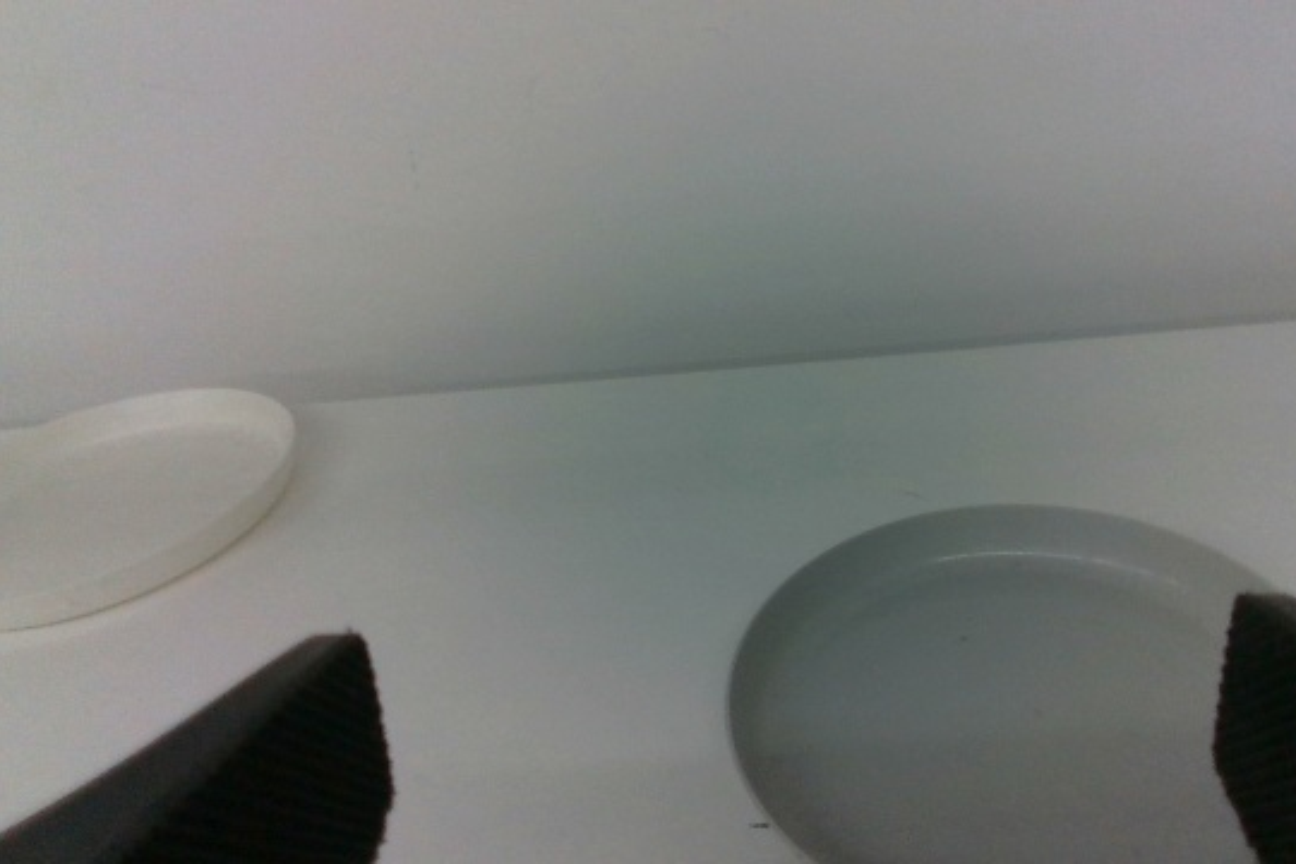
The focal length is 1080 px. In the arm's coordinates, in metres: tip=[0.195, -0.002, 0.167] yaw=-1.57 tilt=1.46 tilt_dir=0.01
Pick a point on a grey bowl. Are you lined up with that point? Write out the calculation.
Grey bowl: at (1006, 661)
Where the gripper would land if lowered straight down: below the picture
Offset right in the picture ~ 0.063 m
Offset up in the picture ~ 0.208 m
Picture right, in the arm's axes = (cos(yaw), sin(yaw)) = (cos(-1.57), sin(-1.57)) = (0.001, -1.000)
Picture up, in the arm's axes = (-sin(yaw), cos(yaw)) = (1.000, 0.001)
Move = offset right * picture right + offset up * picture up = 0.063 * (0.001, -1.000) + 0.208 * (1.000, 0.001) = (0.208, -0.063) m
New position = tip + move = (0.195, -0.002) + (0.208, -0.063) = (0.403, -0.065) m
Distance to move = sqrt(0.208**2 + (-0.063)**2) = 0.217 m
Lined up (within 0.02 m)? 0.217 >= 0.02, so no
